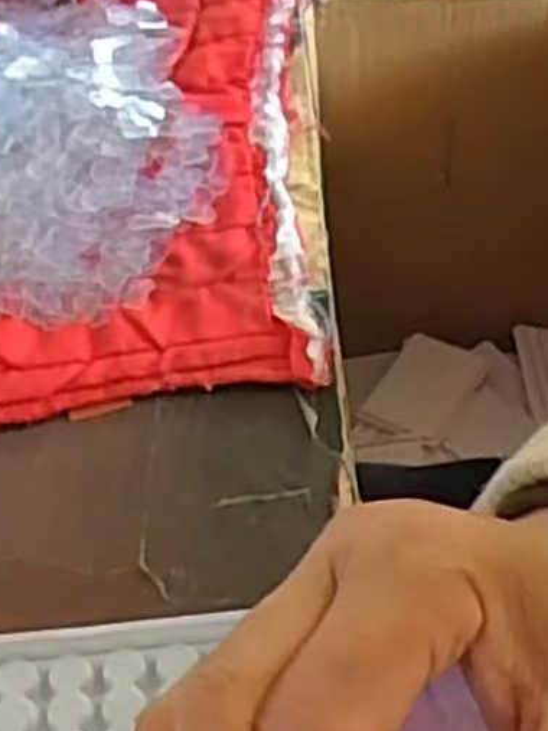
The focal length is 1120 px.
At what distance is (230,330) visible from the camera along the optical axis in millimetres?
407

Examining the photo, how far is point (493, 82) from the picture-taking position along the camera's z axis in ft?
3.068

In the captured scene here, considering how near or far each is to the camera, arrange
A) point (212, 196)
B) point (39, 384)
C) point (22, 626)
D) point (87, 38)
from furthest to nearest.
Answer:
point (87, 38)
point (212, 196)
point (39, 384)
point (22, 626)

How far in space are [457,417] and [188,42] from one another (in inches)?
27.85

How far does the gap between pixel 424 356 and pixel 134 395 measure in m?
0.819

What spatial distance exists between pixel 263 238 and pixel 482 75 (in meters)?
0.562

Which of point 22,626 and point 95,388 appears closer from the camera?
point 22,626

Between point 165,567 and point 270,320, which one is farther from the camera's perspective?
point 270,320

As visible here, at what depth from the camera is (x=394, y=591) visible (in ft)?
0.656

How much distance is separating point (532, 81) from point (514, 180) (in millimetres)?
110

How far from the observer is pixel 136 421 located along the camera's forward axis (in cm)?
39.3

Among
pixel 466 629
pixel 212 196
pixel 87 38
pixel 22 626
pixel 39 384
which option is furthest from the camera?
pixel 87 38

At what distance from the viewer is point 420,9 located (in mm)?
890

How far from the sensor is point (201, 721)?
0.196 m

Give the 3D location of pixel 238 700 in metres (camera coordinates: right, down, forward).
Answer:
(-0.006, 0.059, 0.196)

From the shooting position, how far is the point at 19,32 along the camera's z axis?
1.650 ft

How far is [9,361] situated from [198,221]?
0.306ft

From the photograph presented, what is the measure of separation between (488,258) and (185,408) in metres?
0.747

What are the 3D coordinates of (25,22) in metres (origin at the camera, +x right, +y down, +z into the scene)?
(-0.109, -0.151, 0.511)

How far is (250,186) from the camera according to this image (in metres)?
0.450

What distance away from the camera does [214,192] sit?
450mm

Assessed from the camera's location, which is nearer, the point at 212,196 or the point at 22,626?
the point at 22,626

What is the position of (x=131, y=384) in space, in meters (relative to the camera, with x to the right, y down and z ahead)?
(-0.050, 0.007, 0.398)
